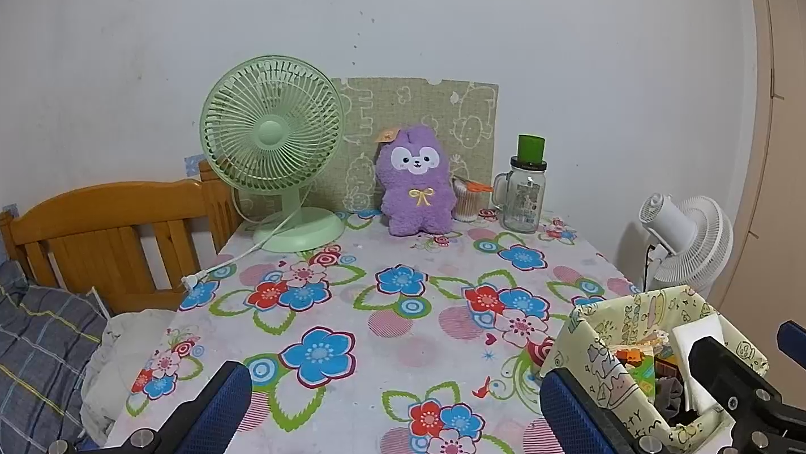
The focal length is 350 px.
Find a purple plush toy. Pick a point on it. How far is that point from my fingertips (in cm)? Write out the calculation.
Where the fingertips would meet: at (393, 356), depth ≈ 13.1 cm
Purple plush toy: at (415, 181), depth ≈ 62.0 cm
Ahead = object depth - fingertip depth = 62.0 - 13.1 = 48.9 cm
Right of the fingertips ≈ 3.9 cm
Down from the fingertips ≈ -18.6 cm
Straight-line distance = √(ahead² + right² + down²) = √(48.9² + 3.9² + (-18.6)²) = 52.5 cm
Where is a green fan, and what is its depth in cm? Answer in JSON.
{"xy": [270, 152], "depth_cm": 46.0}
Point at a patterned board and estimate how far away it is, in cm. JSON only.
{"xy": [469, 118], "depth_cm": 68.6}
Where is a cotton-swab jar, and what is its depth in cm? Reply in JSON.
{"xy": [463, 203], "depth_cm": 69.0}
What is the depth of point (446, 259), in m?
0.562
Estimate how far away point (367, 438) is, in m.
0.279
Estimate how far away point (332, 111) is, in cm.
47.7
